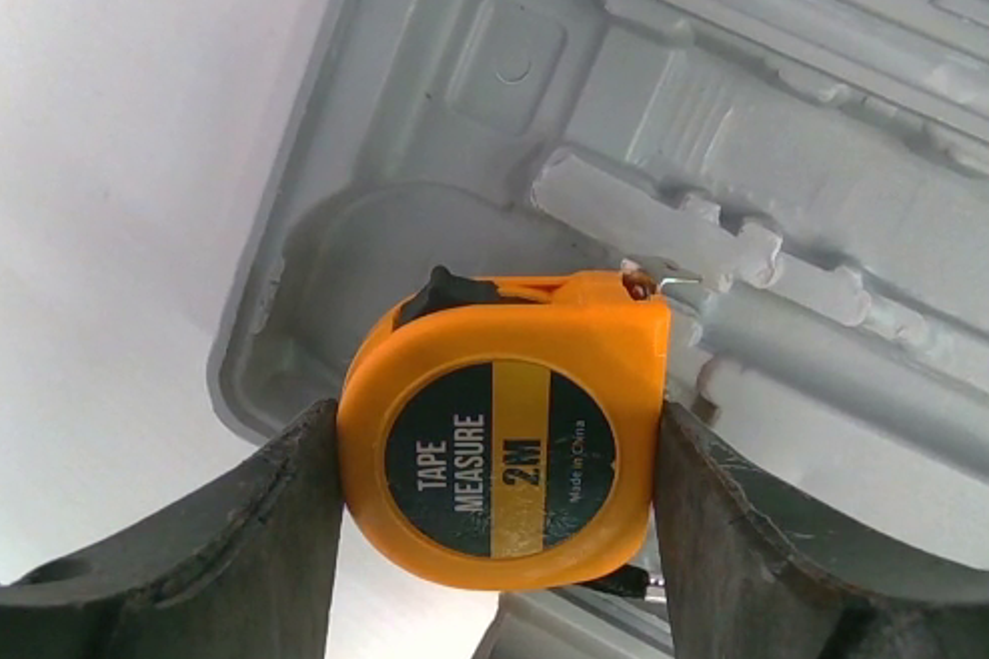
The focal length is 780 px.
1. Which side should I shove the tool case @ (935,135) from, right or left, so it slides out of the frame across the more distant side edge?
right
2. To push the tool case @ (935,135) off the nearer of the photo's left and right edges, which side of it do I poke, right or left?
left
